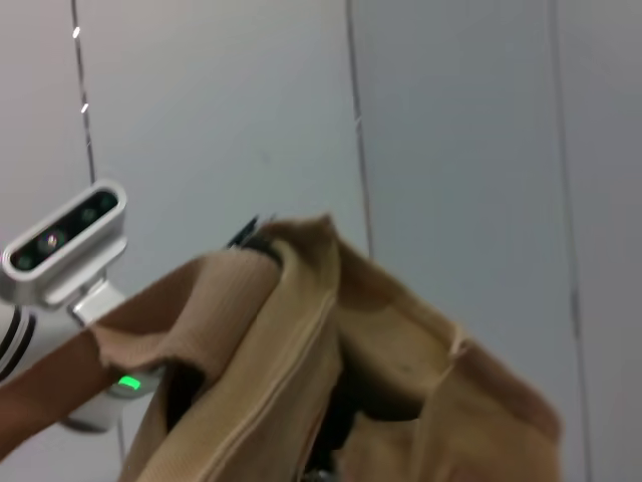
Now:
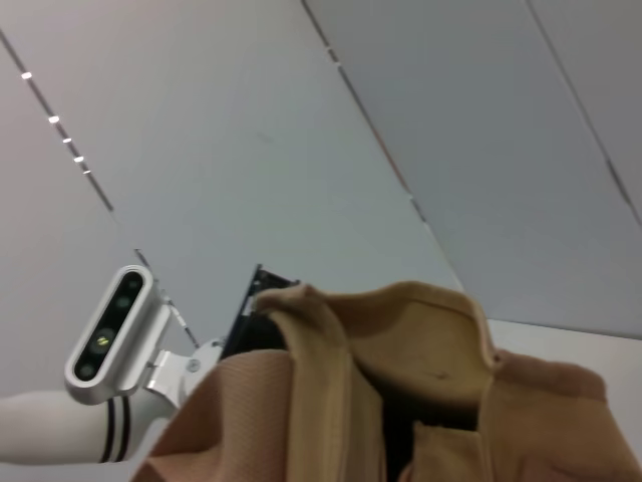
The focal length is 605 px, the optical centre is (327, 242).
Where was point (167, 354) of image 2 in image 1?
[104, 286]
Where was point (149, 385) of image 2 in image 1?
[75, 307]
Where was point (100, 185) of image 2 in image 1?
[86, 131]
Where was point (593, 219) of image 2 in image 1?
[538, 345]
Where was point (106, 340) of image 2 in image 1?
[55, 243]
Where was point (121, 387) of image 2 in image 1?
[47, 297]
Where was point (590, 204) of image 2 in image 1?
[540, 329]
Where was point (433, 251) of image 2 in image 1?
hidden
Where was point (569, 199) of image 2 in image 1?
[522, 318]
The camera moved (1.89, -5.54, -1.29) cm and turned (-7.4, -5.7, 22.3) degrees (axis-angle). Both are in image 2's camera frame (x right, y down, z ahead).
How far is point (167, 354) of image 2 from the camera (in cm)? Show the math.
Match in image 1: (104, 286)
Lens distortion: small
Corrected for the turn = (104, 286) rotated by (7.4, 5.7, -22.3) degrees = (188, 276)
Parallax in y = 276 - 354 = -78 px
Pixels from centre = 276 - 242 = 34 px
Depth = (focal length * move down - pixels from centre * move ahead) / parallax = (605 * (-5.54) - 34 * (-1.29)) / (-78) = (-3351.7 - (-43.86)) / (-78) = -3307.84 / (-78) = 42.4 cm
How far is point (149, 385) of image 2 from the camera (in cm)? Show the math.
Match in image 1: (75, 307)
Lens distortion: small
Corrected for the turn = (75, 307) rotated by (7.4, 5.7, -22.3) degrees = (171, 305)
Parallax in y = 305 - 385 = -80 px
Pixels from centre = 305 - 242 = 63 px
Depth = (focal length * move down - pixels from centre * move ahead) / parallax = (605 * (-5.54) - 63 * (-1.29)) / (-80) = (-3351.7 - (-81.27)) / (-80) = -3270.43 / (-80) = 40.9 cm
